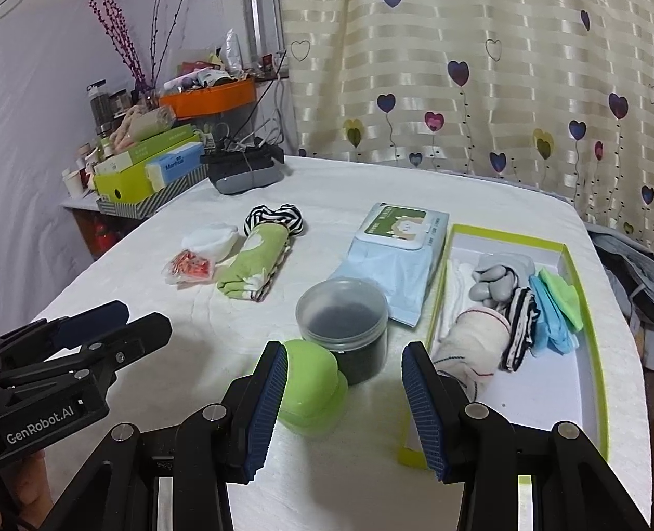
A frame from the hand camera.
The z-distance from the camera to the point at (110, 300) is 36.3 centimetres.
Of the point at (267, 20) and the green lidded container at pixel (310, 387), the one nearer the lens is the green lidded container at pixel (310, 387).
The camera is separated from the cream rolled sock at pixel (469, 343) by 20.3 centimetres.
Along the camera's viewing axis, the green-rimmed box at pixel (547, 394) is 20.3 centimetres out.
Relative to the camera, the point at (148, 318) sits at a depth of 14.8 centimetres.
The depth at the point at (408, 502) is 16.3 centimetres.
